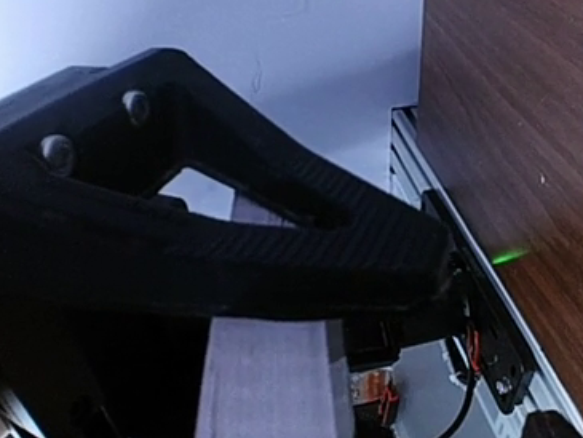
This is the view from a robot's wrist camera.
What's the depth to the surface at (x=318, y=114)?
53.8 cm
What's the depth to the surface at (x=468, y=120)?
36.5 cm
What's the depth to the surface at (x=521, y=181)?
30.2 cm
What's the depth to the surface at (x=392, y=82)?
52.2 cm
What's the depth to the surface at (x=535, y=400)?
32.3 cm
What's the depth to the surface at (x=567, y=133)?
24.2 cm
